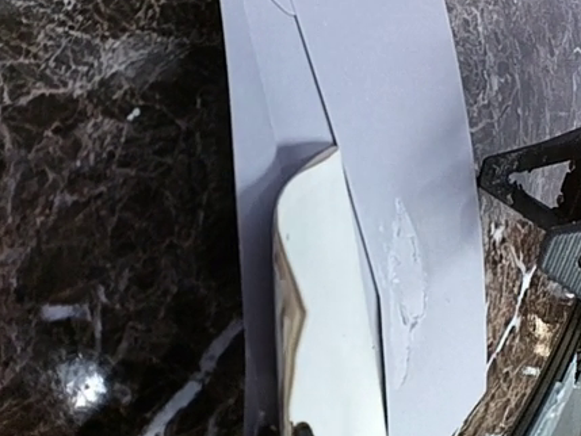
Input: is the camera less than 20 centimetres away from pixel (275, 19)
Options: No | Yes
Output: Yes
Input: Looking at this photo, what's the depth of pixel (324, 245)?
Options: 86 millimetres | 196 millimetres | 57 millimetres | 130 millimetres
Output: 130 millimetres
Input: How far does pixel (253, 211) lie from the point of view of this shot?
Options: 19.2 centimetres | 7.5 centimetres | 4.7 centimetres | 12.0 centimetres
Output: 12.0 centimetres
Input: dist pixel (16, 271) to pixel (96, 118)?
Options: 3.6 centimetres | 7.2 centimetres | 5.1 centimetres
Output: 3.6 centimetres
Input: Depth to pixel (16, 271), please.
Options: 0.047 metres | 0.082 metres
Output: 0.082 metres
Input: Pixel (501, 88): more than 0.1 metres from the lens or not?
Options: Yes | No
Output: Yes
